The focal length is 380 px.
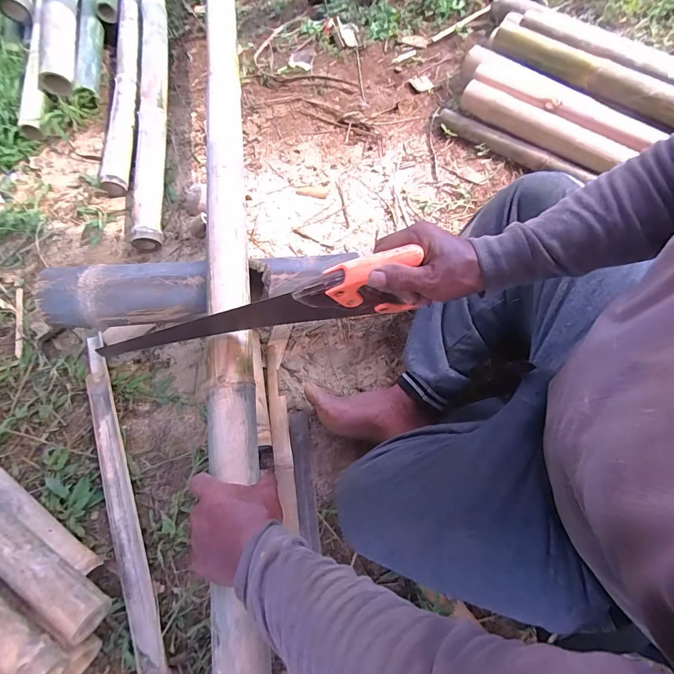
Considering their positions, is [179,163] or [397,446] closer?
[397,446]

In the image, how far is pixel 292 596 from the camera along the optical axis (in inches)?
11.94

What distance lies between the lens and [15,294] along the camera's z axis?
0.824 metres

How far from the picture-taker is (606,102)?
81.0 centimetres

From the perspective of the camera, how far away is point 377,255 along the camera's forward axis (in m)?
0.377

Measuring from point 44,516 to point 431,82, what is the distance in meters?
1.291

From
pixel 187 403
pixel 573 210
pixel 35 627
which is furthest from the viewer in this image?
pixel 187 403

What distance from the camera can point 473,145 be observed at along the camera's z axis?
89.8cm

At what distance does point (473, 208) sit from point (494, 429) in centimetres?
55.5

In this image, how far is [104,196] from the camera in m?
0.930

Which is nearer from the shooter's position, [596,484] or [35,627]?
[596,484]

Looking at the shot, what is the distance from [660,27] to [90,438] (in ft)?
5.546

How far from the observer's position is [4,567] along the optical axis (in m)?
0.474

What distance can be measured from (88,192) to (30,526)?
0.775m

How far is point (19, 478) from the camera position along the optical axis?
0.657 metres

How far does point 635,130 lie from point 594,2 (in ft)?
2.094

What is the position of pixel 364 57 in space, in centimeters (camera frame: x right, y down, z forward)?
(8.0, -82.7, 111.7)

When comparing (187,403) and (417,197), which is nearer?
(187,403)

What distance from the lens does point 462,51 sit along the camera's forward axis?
3.537ft

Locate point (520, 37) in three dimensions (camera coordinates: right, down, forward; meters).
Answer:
(0.450, -0.733, 0.926)

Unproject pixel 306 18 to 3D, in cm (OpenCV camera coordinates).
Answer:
(-9.7, -101.0, 119.7)

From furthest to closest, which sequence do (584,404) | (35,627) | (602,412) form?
(35,627) → (584,404) → (602,412)

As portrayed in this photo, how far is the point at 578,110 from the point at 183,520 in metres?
1.111
